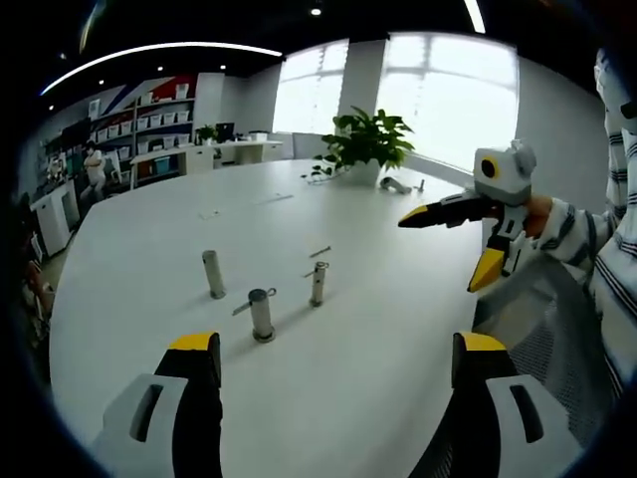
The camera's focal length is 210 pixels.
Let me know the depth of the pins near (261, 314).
19.1 cm
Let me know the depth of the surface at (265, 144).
288.3 cm
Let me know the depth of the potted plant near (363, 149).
83.2 cm
